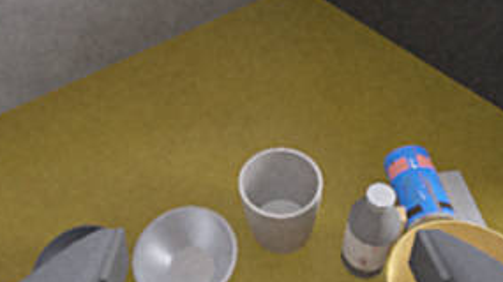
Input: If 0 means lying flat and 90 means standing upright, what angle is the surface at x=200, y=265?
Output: 0 degrees
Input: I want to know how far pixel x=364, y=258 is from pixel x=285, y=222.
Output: 10.9 cm
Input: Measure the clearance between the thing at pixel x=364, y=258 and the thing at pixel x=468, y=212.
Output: 11.8 cm
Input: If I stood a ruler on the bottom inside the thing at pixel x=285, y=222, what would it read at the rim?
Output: 11.5 cm
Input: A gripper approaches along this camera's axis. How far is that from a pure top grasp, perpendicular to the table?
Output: 40 degrees
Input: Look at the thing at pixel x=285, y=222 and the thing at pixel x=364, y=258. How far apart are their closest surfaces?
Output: 4.0 cm
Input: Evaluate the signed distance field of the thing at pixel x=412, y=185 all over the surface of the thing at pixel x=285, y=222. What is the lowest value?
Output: 12.0 cm
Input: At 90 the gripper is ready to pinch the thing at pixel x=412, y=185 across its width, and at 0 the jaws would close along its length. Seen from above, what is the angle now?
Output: 87 degrees
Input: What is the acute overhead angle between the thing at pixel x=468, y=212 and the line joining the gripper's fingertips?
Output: 87 degrees
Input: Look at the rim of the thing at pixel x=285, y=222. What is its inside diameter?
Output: 10.0 cm
